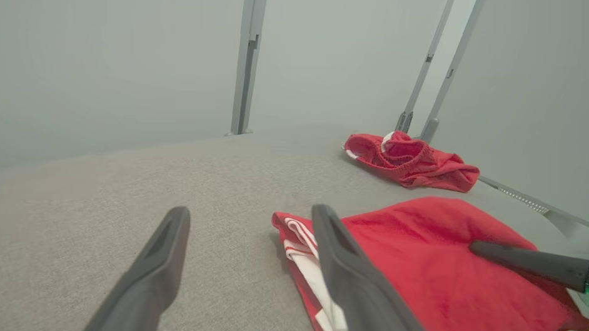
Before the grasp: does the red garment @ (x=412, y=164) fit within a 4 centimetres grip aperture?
no
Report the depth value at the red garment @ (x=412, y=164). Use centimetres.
The depth is 42.5 centimetres.
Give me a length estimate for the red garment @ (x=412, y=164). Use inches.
close to 7.6 inches
